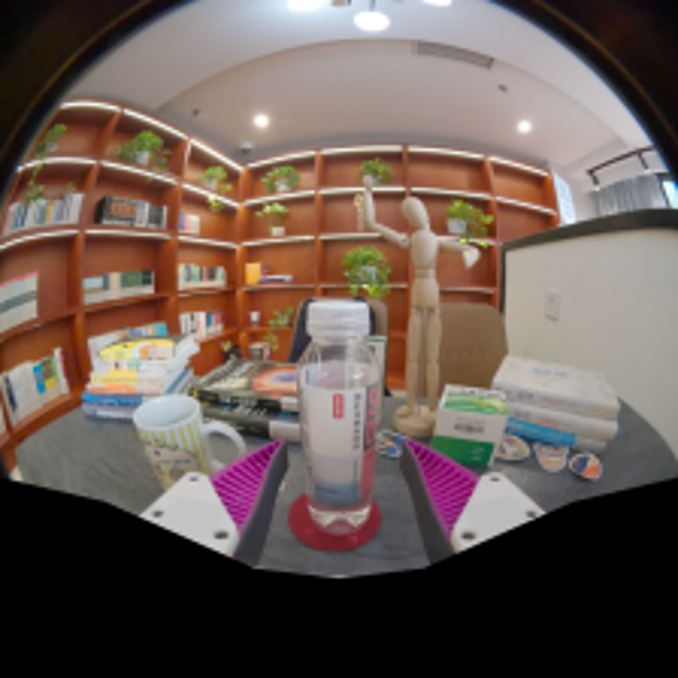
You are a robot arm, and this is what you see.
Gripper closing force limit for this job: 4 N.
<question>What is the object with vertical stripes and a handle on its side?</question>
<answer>A mug</answer>
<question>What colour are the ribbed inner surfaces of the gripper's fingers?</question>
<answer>Purple-magenta</answer>
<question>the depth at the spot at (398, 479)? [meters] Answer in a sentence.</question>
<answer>From the viewpoint of this photo, the spot at (398, 479) is 0.259 m away.</answer>
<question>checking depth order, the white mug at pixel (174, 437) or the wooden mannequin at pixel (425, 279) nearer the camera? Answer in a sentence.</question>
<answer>Of the wooden mannequin at pixel (425, 279) and the white mug at pixel (174, 437), the one nearer the lens is the white mug.</answer>
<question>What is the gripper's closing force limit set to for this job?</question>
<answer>4 N</answer>
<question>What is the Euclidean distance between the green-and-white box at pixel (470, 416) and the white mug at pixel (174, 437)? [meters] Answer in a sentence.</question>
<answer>distance from the green-and-white box at pixel (470, 416) to the white mug at pixel (174, 437) is roughly 0.300 m</answer>
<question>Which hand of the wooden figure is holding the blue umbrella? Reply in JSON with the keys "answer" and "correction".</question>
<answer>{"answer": null, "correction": "The wooden figure is not holding a blue umbrella."}</answer>
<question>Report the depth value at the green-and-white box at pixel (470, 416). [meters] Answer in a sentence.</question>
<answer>The green-and-white box at pixel (470, 416) is at a depth of 0.255 m.</answer>
